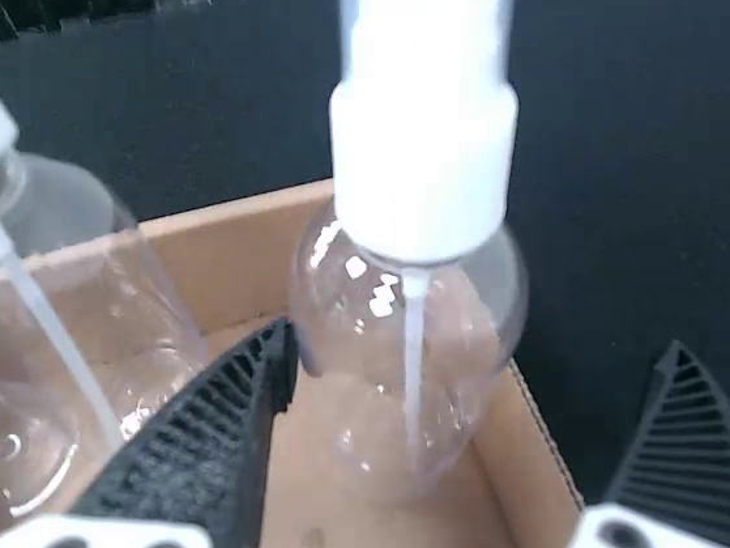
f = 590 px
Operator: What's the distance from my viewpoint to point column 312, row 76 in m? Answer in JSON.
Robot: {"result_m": 0.257}
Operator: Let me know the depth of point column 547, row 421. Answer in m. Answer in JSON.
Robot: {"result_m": 0.176}
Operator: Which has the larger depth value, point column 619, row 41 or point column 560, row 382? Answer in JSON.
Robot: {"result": "point column 619, row 41"}
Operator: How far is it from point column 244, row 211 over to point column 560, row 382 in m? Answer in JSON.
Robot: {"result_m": 0.107}
